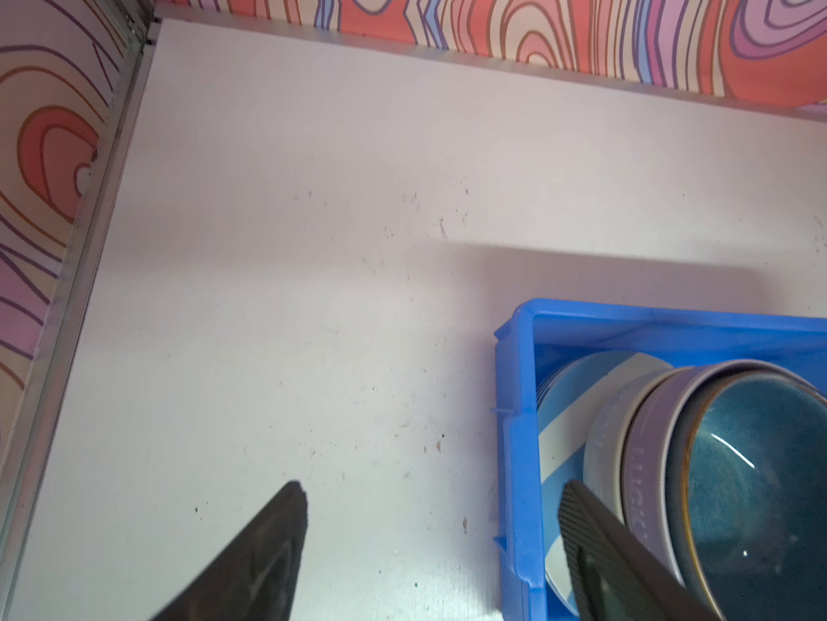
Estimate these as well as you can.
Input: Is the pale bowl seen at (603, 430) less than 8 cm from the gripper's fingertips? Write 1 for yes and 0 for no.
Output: 0
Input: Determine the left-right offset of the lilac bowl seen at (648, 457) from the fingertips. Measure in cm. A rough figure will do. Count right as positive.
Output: 12
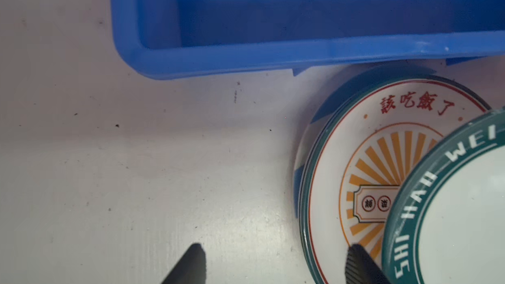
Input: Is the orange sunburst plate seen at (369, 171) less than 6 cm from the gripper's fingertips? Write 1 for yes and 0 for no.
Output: 0
